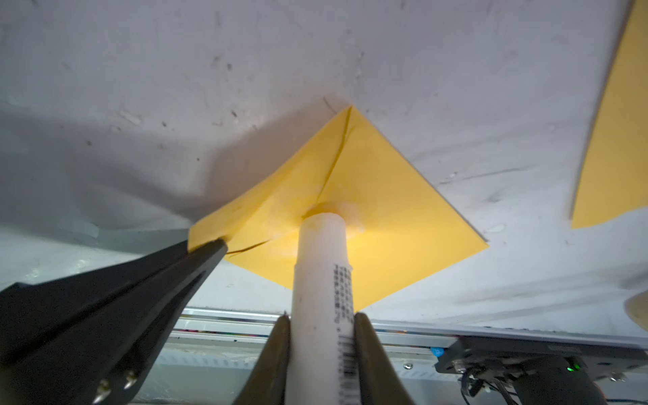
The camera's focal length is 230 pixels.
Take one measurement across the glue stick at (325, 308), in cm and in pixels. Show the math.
Actual size ~ 2.3 cm
Endpoints: (291, 308), (353, 308)
Size in pixels = 353 - 291 = 62 px
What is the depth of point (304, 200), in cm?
10.9
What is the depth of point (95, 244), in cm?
13.1
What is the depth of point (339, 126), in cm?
8.6
